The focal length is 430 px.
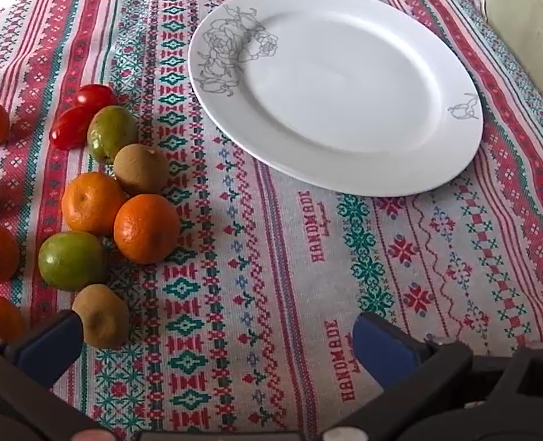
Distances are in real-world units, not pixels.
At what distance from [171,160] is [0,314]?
0.125m

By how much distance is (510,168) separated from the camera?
259 millimetres

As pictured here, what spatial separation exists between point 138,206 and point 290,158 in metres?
0.086

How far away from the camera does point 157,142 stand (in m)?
0.239

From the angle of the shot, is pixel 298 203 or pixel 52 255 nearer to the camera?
pixel 52 255

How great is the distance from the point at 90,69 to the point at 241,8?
120 mm

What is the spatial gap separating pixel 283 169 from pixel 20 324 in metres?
0.149

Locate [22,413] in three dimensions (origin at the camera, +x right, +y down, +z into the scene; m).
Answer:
(-0.040, 0.032, 0.056)

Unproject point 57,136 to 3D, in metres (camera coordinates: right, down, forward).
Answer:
(-0.120, -0.048, 0.218)

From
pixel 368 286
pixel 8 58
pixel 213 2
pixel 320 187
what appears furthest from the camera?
pixel 213 2

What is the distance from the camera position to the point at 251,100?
9.93 inches

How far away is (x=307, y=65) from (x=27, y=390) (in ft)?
0.872

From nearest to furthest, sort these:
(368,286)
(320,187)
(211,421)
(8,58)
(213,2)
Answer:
(211,421)
(368,286)
(320,187)
(8,58)
(213,2)

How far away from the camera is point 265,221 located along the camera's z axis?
0.219m

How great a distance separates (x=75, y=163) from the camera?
0.224 metres

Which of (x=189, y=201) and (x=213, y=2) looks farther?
(x=213, y=2)

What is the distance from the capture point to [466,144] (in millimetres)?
251

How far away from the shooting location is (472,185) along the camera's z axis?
0.838 ft

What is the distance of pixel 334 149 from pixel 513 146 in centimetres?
13.9

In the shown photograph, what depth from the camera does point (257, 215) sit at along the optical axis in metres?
0.220

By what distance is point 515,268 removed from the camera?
22.8 cm

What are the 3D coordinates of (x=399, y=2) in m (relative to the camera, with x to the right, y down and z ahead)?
(0.123, -0.198, 0.345)
